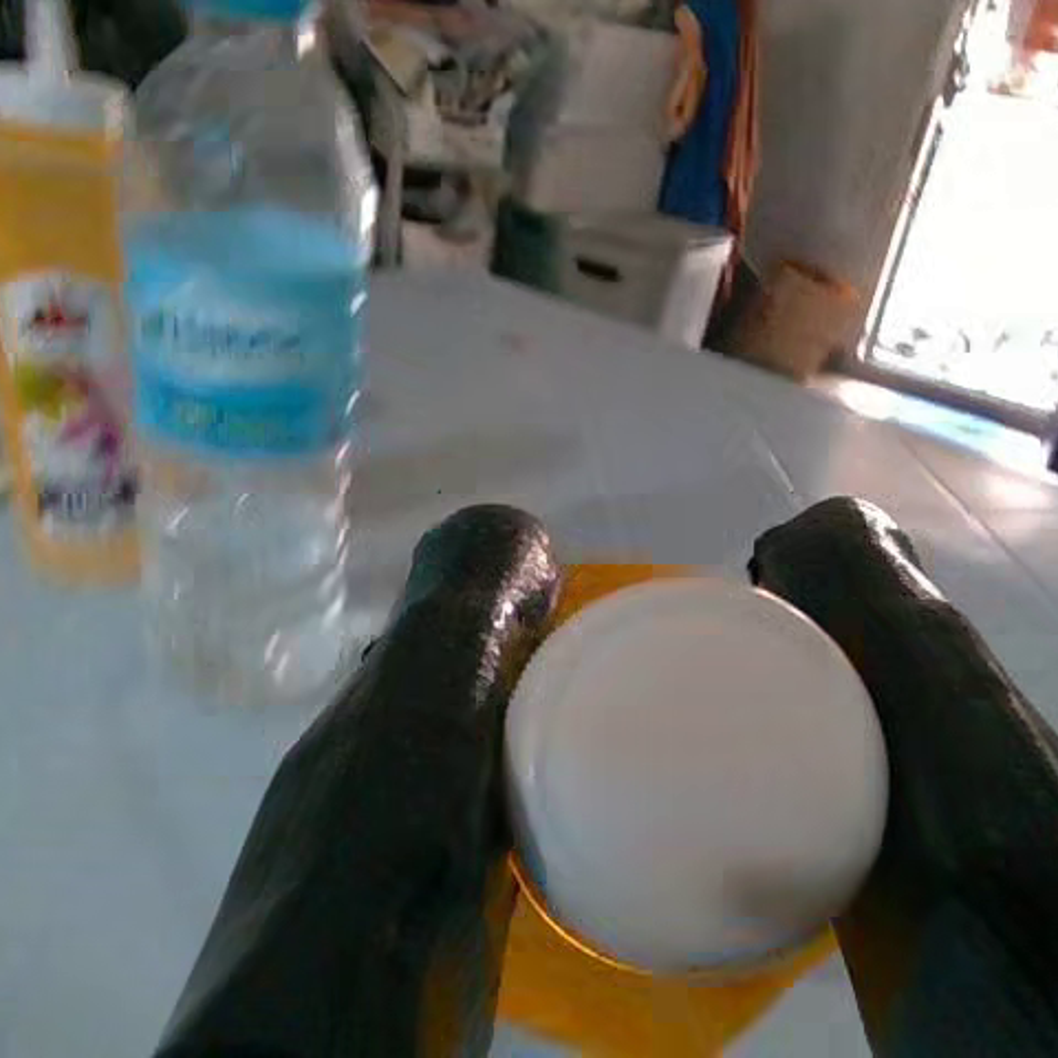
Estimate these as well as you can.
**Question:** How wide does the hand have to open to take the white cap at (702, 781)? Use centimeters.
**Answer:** It measures about 2.7 cm.

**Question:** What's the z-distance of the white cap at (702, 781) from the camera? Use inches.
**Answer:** It's 2.5 in away.

